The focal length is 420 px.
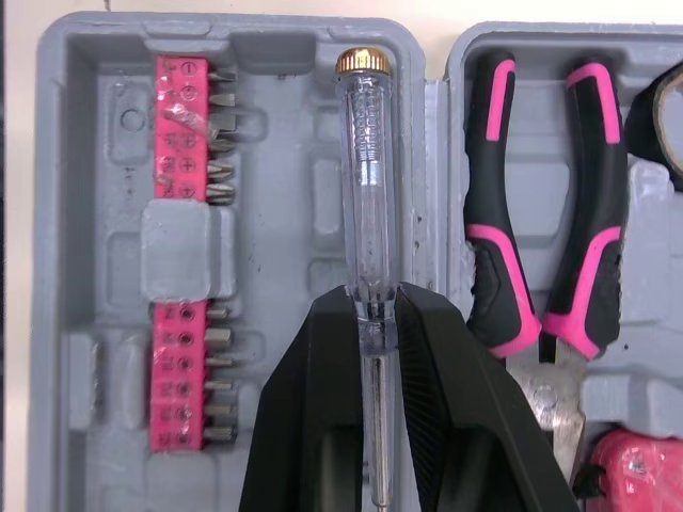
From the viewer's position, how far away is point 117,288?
0.14 meters

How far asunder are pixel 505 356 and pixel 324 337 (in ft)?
0.27

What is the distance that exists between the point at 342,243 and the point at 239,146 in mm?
47

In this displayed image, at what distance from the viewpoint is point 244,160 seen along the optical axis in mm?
139

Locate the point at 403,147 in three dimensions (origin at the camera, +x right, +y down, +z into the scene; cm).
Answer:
(1.9, -3.4, 12.9)

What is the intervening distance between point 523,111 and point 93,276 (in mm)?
155

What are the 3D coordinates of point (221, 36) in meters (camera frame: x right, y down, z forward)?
(-0.038, -0.070, 0.131)

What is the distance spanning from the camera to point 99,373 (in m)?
0.13

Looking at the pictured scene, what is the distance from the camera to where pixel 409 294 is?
0.09 metres

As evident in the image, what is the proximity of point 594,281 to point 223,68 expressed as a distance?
0.14 meters

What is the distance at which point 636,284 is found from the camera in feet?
0.45

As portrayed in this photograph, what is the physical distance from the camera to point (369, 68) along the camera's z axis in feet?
0.34

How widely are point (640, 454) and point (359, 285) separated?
0.367 feet

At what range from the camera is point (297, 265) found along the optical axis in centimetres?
13.7

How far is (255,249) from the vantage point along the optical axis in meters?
0.14

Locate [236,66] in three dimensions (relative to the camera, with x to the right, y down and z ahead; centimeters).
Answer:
(-3.5, -6.4, 13.8)

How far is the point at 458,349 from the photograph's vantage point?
0.07m

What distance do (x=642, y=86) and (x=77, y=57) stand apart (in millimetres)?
187
